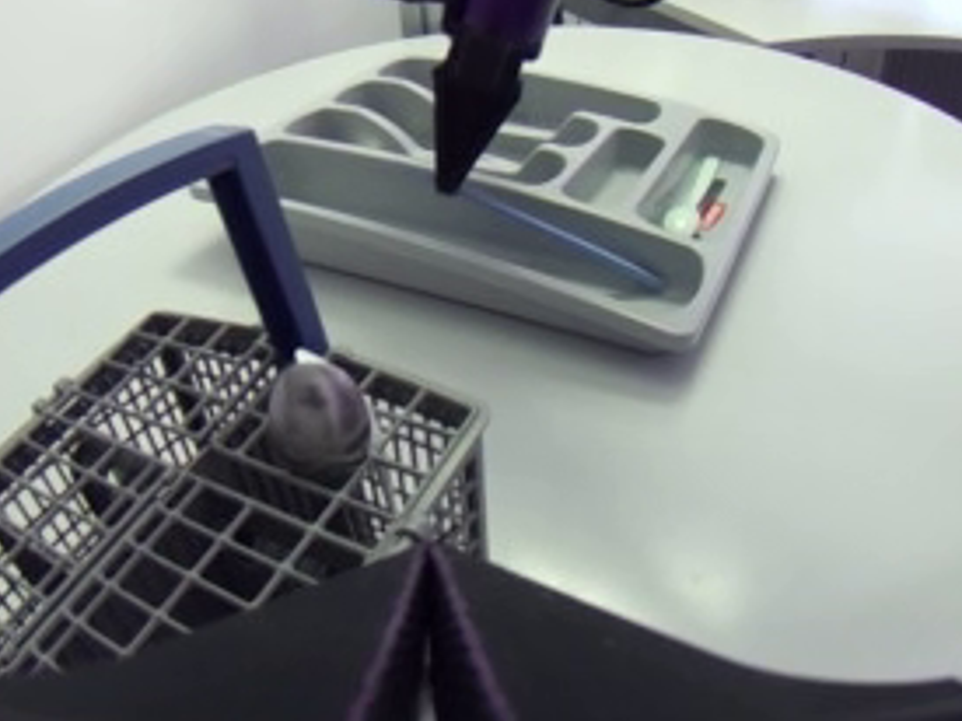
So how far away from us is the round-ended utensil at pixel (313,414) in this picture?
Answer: It's 0.224 meters away.
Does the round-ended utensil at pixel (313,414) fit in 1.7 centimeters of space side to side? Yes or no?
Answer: No.
